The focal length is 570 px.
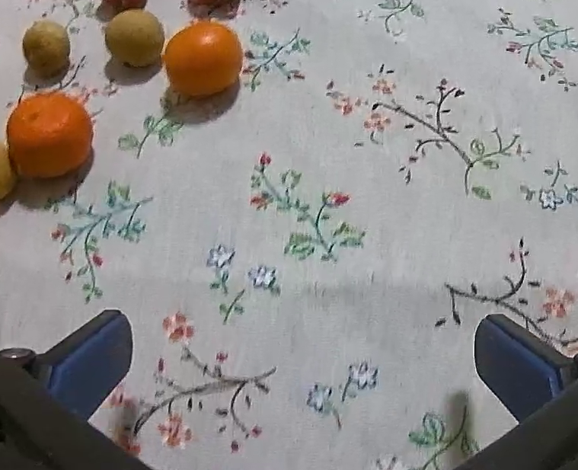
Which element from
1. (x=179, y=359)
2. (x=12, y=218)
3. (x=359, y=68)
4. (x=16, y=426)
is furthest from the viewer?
(x=359, y=68)

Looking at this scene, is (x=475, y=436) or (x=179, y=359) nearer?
(x=475, y=436)

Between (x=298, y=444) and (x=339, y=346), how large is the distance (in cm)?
3.4

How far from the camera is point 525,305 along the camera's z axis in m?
0.179

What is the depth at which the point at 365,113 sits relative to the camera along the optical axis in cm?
22.8

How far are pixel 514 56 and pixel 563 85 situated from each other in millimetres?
27

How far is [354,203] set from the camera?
0.207m

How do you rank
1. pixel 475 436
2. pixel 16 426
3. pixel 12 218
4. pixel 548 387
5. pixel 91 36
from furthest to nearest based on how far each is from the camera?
pixel 91 36 → pixel 12 218 → pixel 475 436 → pixel 548 387 → pixel 16 426

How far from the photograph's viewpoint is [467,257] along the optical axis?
0.191 metres

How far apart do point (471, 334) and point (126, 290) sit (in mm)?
119

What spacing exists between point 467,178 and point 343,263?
5.9 centimetres

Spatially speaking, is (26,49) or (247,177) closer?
(247,177)

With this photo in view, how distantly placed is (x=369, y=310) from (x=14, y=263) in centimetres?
13.5

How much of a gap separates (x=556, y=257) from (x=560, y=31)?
12.7 cm

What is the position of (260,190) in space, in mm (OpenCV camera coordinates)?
(-11, -16, 213)

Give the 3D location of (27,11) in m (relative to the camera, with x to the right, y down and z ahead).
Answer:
(-0.151, -0.125, 0.284)

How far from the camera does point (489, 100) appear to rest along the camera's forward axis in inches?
8.87

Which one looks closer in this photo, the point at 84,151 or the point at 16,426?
the point at 16,426

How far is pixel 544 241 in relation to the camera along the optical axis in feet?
0.623

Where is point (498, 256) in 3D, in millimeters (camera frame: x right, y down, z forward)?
(73, 8, 190)

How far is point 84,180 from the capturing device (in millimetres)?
222

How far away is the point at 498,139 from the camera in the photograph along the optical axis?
215 mm

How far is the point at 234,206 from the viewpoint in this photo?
0.211 m
